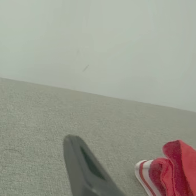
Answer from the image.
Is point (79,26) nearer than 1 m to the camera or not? yes
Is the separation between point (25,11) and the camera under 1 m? yes
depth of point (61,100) 0.446 m
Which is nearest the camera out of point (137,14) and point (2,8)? point (2,8)
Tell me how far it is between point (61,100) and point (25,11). 0.275 m
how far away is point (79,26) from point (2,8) 0.181 m
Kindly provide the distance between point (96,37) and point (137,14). 0.100 m
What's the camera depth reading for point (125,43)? 0.730 m
